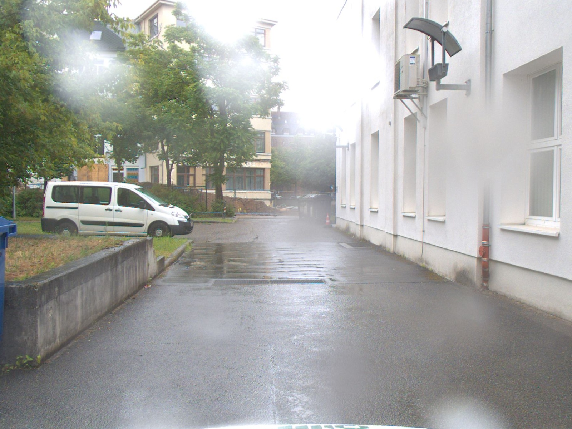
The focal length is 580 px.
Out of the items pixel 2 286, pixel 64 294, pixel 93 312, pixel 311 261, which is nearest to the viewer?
pixel 2 286

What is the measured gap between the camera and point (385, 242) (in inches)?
641

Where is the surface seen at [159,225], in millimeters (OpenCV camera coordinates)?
(-4138, 351, 18990)

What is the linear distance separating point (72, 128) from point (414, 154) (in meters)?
7.98

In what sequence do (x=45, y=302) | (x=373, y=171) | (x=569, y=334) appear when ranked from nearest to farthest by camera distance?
1. (x=45, y=302)
2. (x=569, y=334)
3. (x=373, y=171)

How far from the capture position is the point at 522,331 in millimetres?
6631

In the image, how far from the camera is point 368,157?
61.3 feet

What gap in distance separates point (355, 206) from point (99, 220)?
868 centimetres

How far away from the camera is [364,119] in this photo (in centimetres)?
1931

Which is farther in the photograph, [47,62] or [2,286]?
[47,62]

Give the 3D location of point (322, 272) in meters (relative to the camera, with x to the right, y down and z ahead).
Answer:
(0.77, 1.16, 12.16)

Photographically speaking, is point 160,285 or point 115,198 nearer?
point 160,285

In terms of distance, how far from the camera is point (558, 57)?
7.84 meters

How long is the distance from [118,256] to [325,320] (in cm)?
304

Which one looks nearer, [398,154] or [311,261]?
[311,261]

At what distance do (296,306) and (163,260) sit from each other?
4.75m

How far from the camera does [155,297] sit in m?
8.99

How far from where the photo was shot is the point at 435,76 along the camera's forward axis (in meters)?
10.0

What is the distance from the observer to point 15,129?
9819 mm

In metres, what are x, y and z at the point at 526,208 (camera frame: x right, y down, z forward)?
(3.81, -0.10, 9.08)

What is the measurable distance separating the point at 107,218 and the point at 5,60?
11.8 meters

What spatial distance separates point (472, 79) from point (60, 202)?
13.9m

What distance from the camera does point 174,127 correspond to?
34.1 metres
